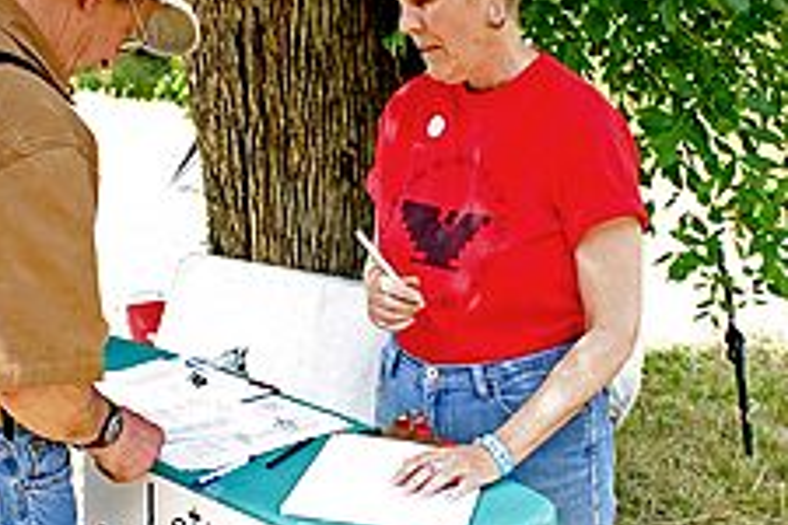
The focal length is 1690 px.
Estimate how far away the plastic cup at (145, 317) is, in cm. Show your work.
Edge pixels: (147, 297), (147, 342)
Physical size ≈ 10.7 cm
Apparent size = 342 - 297 = 45 px
Depth = focal length * physical size / apparent size = 1690 * 10.7 / 45 = 401.8 cm
